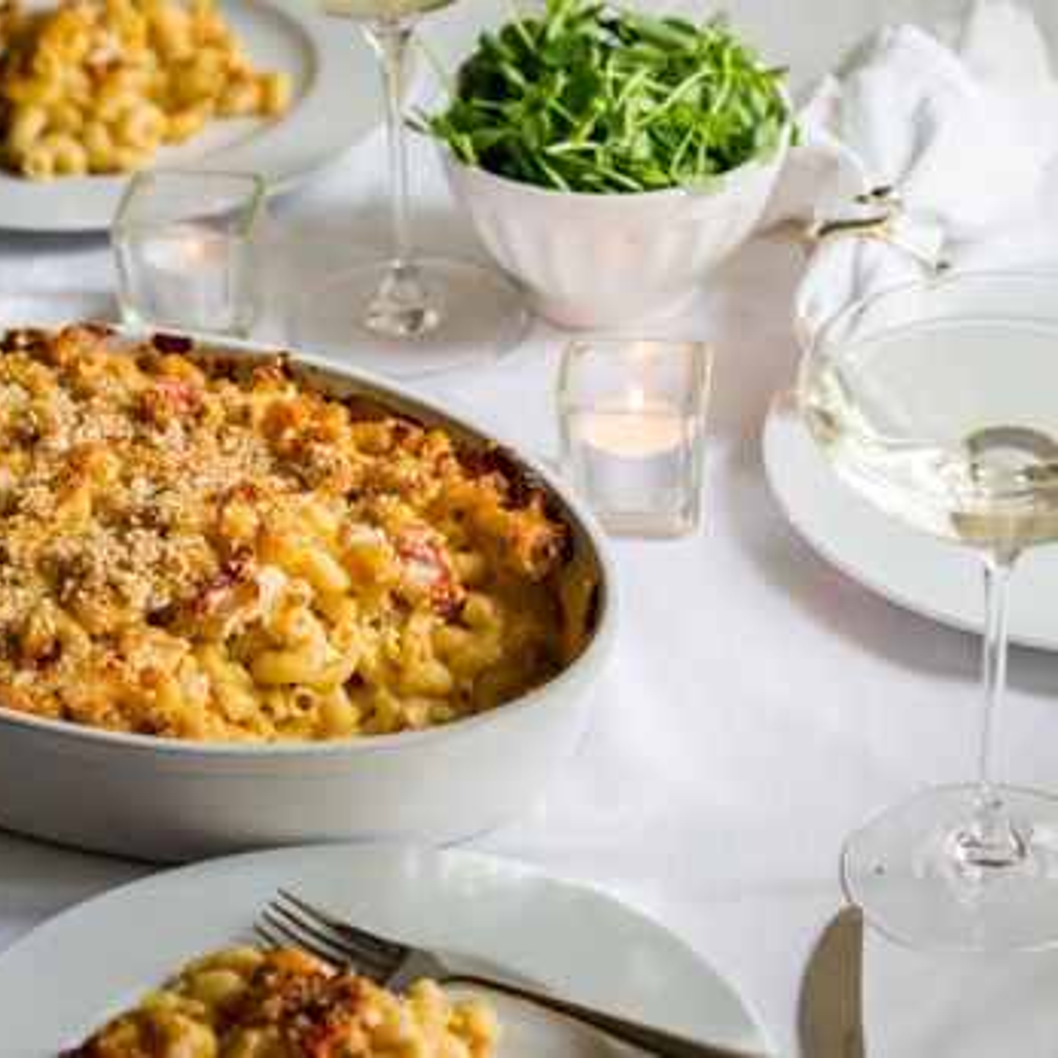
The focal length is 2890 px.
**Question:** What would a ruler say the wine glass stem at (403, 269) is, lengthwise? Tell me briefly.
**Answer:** close to 4.5 in

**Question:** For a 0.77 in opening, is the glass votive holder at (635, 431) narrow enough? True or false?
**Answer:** false

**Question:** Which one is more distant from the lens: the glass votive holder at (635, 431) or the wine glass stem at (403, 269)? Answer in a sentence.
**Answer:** The farther one is the wine glass stem.

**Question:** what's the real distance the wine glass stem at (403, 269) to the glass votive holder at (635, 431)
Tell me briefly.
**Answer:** Roughly 6.7 in in a straight line.

